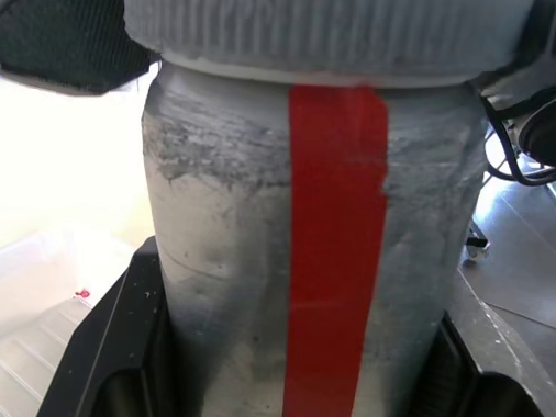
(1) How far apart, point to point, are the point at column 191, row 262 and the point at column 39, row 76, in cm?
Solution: 4.2cm
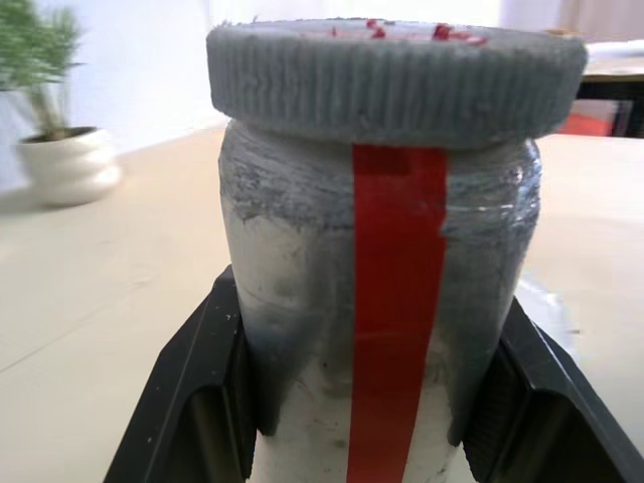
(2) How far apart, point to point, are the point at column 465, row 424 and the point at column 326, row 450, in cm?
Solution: 2.5cm
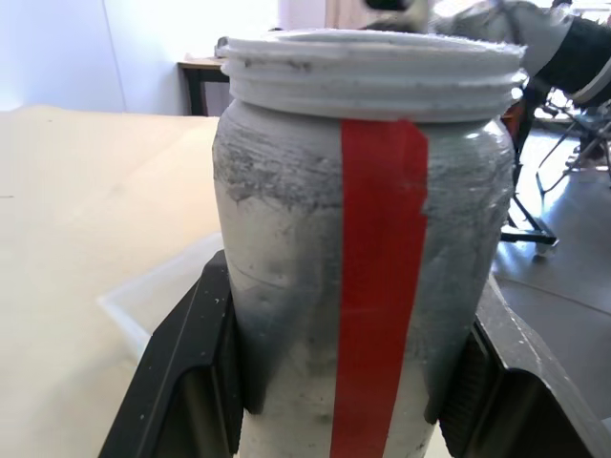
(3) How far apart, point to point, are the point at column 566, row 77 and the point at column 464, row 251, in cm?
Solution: 36.7cm
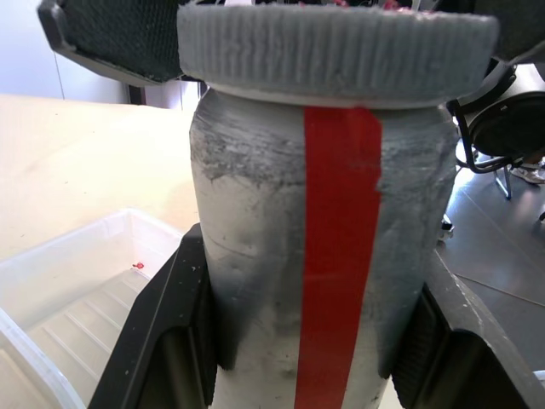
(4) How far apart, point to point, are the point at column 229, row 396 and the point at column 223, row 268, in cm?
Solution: 3.5cm
